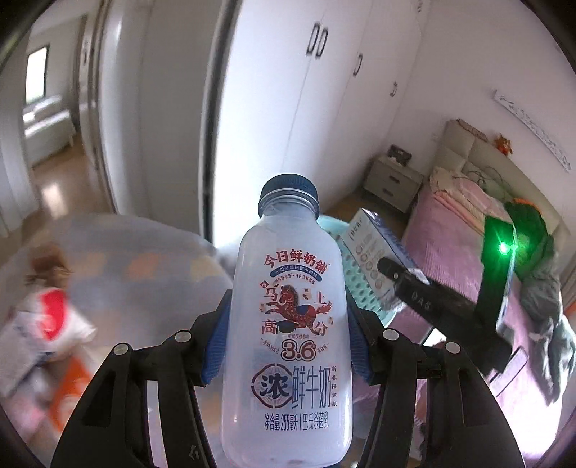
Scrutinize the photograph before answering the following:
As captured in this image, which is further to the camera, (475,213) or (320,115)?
(475,213)

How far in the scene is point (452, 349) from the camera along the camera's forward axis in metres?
0.060

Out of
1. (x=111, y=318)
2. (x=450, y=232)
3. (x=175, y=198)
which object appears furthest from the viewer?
(x=450, y=232)

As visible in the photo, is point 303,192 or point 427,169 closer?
point 303,192

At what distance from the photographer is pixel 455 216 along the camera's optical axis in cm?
116.3

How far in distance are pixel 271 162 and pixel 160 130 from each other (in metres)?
0.450

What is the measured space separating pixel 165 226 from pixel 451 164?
2104 millimetres

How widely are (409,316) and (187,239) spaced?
0.581 metres

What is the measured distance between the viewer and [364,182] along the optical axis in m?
2.195

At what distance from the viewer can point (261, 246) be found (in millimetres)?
106

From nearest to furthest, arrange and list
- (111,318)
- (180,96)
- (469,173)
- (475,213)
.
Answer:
(111,318) → (180,96) → (475,213) → (469,173)

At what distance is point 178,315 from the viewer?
0.221m

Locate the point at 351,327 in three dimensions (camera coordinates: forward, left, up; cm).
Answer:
(9.0, -2.9, -4.0)

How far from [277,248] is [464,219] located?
159.6 cm

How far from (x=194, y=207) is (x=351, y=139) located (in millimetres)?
1072

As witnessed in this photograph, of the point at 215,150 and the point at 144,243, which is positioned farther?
the point at 215,150

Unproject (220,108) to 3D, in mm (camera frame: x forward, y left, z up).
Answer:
(446, 161, 309)

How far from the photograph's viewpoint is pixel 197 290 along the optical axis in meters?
0.250

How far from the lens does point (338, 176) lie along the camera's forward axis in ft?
4.905

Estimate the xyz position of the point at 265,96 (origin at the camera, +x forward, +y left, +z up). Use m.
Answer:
(0.532, 0.064, 0.398)

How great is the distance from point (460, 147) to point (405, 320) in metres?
1.799

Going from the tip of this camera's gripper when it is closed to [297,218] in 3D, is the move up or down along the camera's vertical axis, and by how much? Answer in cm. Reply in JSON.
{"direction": "up", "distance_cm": 4.6}

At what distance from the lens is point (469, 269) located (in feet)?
2.527

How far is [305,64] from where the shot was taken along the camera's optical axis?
1.829 ft

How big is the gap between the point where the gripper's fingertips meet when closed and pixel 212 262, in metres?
0.185

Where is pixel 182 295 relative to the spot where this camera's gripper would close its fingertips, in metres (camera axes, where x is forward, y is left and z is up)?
(0.109, 0.127, -0.035)

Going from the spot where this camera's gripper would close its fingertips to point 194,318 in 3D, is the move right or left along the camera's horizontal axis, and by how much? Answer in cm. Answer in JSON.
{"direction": "left", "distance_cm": 10.6}
